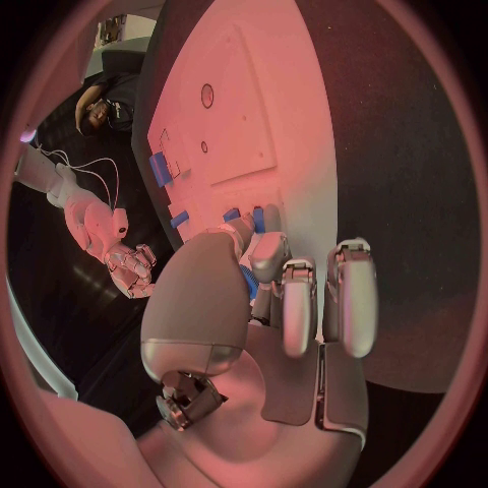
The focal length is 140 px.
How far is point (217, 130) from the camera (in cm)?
13.2
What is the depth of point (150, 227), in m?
1.075
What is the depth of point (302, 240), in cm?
14.1
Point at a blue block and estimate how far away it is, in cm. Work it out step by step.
Pixel: (158, 162)
Opposite edges: (155, 154), (166, 183)
Apparent size = sqrt((166 - 155)^2 + (183 - 154)^2) = 31 px
Actual size ≈ 5.7 cm
Depth = focal length * actual size / apparent size = 140 * 5.7 / 31 = 25.7 cm
